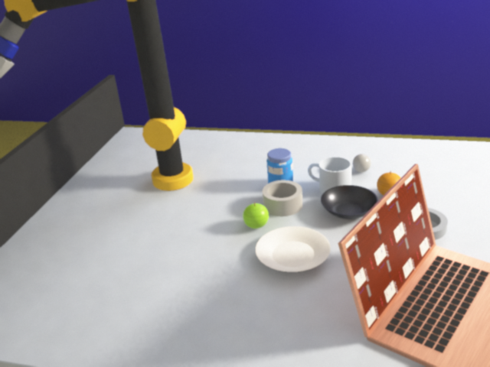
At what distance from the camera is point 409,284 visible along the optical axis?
1.18 meters

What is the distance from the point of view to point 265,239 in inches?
52.88

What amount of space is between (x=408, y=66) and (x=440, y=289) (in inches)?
103.13

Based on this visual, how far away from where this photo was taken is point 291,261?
1285 millimetres

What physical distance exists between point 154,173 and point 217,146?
11.03 inches

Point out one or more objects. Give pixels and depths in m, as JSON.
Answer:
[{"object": "plate", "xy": [292, 248], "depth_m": 1.326}, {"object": "mug", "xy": [332, 177], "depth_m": 1.485}]

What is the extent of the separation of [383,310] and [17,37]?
4.059 ft

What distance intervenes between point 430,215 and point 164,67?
0.77m

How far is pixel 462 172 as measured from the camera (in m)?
1.57

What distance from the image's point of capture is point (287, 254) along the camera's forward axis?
131.0 cm

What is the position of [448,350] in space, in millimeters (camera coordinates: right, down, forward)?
(365, 301, 1020)

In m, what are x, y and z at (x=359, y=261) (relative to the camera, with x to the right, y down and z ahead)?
(0.210, 0.144, 1.039)

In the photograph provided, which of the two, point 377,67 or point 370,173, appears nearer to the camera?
point 370,173

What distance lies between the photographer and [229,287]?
1.23m

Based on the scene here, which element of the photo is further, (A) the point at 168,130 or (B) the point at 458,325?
(A) the point at 168,130

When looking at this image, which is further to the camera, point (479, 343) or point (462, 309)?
point (462, 309)

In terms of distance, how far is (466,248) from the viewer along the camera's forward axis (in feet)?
4.22

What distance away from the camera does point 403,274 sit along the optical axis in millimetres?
1167
